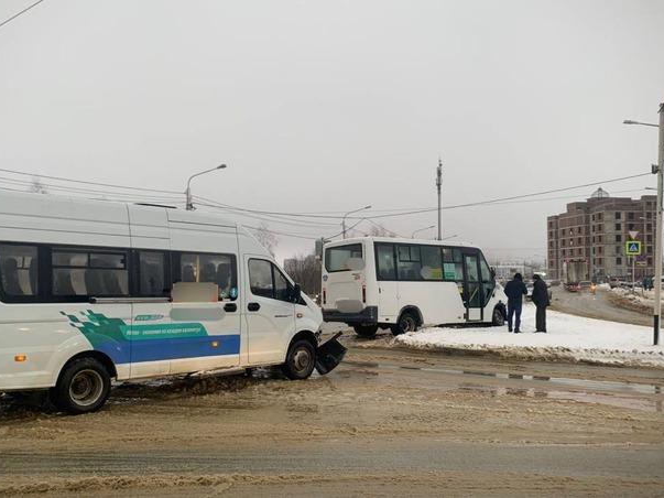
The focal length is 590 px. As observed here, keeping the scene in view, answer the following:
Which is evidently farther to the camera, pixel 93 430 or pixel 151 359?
pixel 151 359

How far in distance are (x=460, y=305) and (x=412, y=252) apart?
104 inches

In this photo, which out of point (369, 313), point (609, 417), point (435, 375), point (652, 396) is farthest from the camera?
point (369, 313)

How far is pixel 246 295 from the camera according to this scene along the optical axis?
31.2 feet

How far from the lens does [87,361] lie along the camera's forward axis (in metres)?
7.52

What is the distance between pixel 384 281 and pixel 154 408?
1001 cm

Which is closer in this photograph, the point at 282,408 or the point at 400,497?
the point at 400,497

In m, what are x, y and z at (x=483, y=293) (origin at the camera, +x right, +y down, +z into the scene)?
(5.08, 1.50, 19.68)

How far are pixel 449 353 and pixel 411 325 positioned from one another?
2.91 m

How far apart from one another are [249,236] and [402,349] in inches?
277

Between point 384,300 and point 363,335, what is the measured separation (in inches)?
85.0

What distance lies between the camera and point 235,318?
30.5 ft

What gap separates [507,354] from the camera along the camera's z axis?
569 inches

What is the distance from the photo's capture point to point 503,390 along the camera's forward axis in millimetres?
9648

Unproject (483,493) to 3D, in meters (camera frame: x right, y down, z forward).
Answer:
(1.26, 2.03, 4.88)

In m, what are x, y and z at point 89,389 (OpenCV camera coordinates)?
(-3.18, 1.85, 7.63)

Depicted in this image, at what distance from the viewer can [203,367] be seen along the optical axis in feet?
28.9

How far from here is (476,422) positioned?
732 centimetres

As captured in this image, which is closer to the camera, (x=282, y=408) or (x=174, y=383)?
(x=282, y=408)

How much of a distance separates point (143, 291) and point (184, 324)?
31.8 inches

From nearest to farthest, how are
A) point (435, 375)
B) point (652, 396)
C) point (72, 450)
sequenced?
point (72, 450), point (652, 396), point (435, 375)

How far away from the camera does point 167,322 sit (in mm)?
8423

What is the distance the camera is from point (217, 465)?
219 inches
